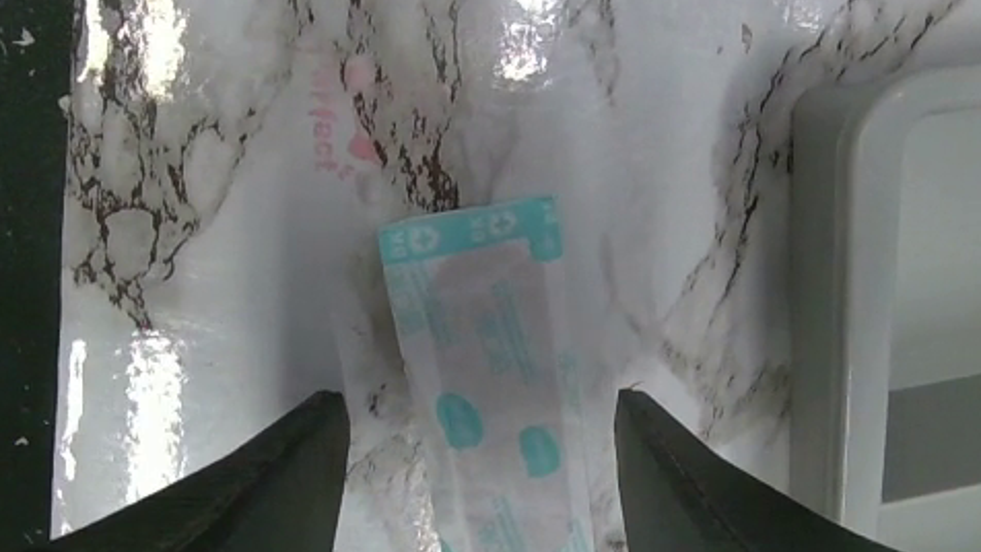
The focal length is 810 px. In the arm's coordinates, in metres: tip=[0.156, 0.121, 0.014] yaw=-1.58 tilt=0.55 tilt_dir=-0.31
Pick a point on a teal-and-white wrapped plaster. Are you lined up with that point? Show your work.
Teal-and-white wrapped plaster: at (472, 338)
Going straight down, the gripper lands at: (478, 398)
Offset right in the picture ≈ 0.000 m
Offset up in the picture ≈ 0.012 m
Picture right, in the arm's axes = (cos(yaw), sin(yaw)) = (cos(-1.58), sin(-1.58)) = (-0.009, -1.000)
Picture up, in the arm's axes = (-sin(yaw), cos(yaw)) = (1.000, -0.009)
Move = offset right × picture right + offset up × picture up = 0.000 × (-0.009, -1.000) + 0.012 × (1.000, -0.009) = (0.012, 0.000) m
Target = tip + move = (0.156, 0.121) + (0.012, 0.000) = (0.168, 0.121) m
Distance to move = √(0.012² + 0.000²) = 0.012 m
Lined up (within 0.02 m)? 0.012 < 0.02, so yes
